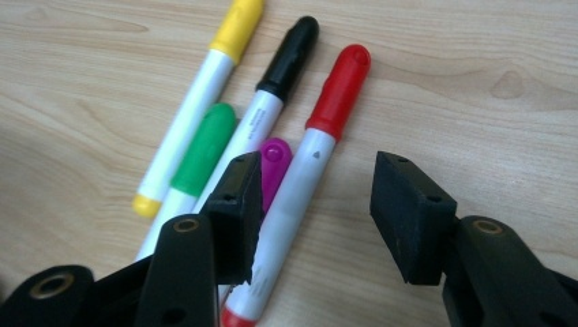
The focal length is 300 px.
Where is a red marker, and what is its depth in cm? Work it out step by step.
Pixel: (321, 136)
Endpoints: (282, 182), (312, 195)
Size in pixels = √((312 - 282)² + (195 - 182)²) = 33 px
Real size ≈ 1.4 cm
Distance from the camera = focal length · real size / size in pixels = 300 · 1.4 / 33 = 12.7 cm
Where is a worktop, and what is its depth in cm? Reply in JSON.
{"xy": [477, 61], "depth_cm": 13.5}
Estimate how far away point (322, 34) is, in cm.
15.7
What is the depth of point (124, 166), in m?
0.163
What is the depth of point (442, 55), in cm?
14.0
